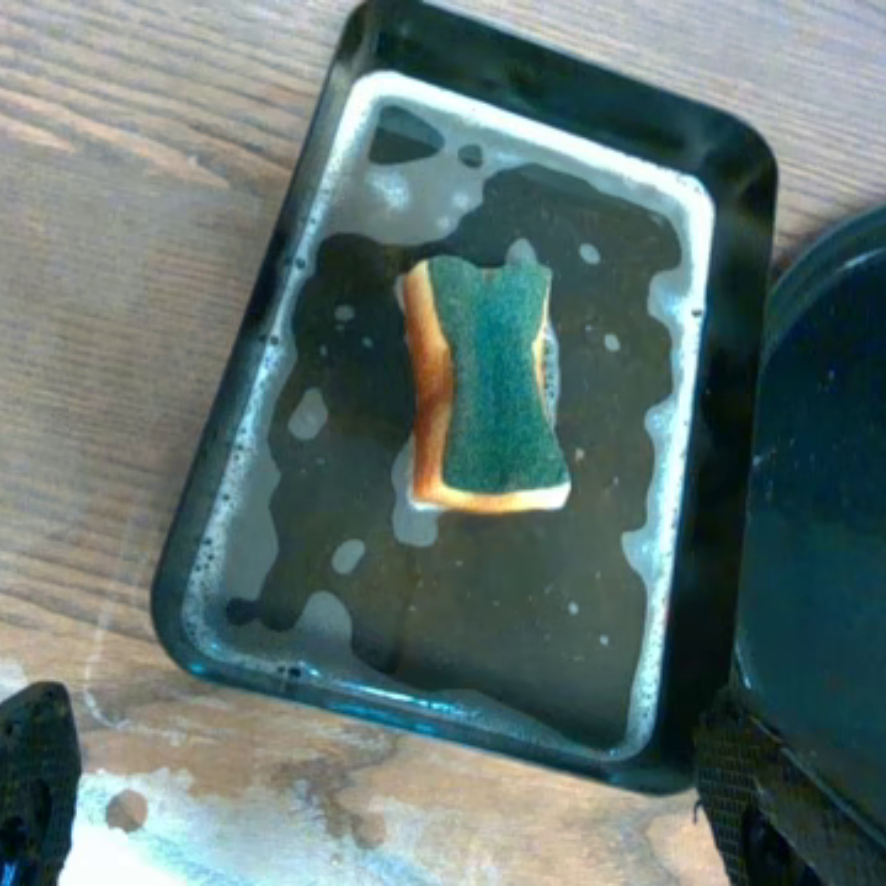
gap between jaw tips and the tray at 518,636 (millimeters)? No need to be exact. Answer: 200
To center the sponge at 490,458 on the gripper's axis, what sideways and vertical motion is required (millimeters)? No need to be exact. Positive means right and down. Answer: +35, +54
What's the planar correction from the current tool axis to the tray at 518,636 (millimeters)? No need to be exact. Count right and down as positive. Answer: +46, +116
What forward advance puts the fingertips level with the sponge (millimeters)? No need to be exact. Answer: 176
